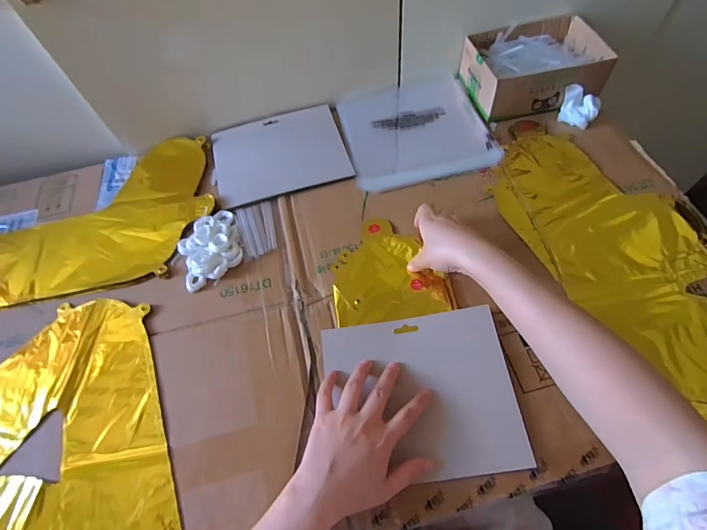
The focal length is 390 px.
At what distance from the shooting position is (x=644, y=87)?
1.062 meters

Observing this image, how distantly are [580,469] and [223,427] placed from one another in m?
0.358

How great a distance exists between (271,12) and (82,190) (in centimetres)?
39.9

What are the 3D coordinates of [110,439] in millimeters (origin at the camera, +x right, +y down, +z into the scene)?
(-251, 180, 401)

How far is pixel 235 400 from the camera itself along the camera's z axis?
419 millimetres

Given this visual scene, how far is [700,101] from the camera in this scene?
41.58 inches

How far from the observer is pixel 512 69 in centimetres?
57.0

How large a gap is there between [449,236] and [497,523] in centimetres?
33.6

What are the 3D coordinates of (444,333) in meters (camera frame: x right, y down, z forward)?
(0.102, 0.077, 0.432)

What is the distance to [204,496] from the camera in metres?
0.376

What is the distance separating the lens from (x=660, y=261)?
462 mm

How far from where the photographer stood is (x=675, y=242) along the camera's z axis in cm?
48.1

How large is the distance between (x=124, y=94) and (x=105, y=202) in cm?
15.9

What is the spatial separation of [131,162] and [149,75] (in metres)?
0.140

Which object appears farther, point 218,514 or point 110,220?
point 110,220

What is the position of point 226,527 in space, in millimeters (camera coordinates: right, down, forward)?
(-120, 247, 364)

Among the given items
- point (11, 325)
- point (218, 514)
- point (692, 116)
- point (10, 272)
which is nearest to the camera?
point (218, 514)

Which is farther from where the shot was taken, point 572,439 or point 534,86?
point 534,86

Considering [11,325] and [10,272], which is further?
[10,272]

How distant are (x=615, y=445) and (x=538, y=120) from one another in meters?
0.480

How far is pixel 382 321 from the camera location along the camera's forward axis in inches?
17.64

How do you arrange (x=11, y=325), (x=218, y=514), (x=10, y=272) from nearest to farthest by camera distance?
(x=218, y=514), (x=11, y=325), (x=10, y=272)

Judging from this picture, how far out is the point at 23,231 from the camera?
1.830ft
